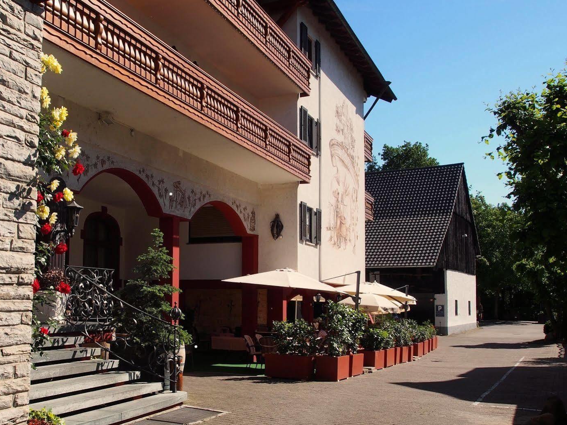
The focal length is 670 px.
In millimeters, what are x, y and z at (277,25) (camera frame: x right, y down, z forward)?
(-177, -5441, 19469)

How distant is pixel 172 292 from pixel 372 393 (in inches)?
172

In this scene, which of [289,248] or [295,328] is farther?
[289,248]

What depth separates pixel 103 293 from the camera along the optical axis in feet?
36.0

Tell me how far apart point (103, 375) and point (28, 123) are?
4.60 meters

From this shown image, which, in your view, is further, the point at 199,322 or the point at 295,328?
the point at 199,322

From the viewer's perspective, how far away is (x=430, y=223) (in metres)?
38.5

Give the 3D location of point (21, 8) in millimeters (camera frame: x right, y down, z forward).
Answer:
(-2522, -1965, 6292)

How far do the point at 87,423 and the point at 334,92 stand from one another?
17608mm

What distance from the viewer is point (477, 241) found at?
48.8m

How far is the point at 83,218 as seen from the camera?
55.3ft

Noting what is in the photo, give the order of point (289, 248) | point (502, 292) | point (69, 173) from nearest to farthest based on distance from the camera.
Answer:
1. point (69, 173)
2. point (289, 248)
3. point (502, 292)

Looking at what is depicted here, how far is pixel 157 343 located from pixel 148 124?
4.31 m

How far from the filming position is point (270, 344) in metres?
16.7

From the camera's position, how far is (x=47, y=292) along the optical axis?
7.46m

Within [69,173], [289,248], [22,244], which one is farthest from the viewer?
[289,248]

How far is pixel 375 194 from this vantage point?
140ft

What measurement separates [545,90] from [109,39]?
6.27 metres

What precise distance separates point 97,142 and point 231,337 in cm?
756

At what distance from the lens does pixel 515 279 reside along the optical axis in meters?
54.6

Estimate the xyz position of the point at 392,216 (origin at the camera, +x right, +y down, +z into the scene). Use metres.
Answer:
(6.47, 0.27, 40.46)

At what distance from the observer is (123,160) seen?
12.5m

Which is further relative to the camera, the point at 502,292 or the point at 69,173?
the point at 502,292
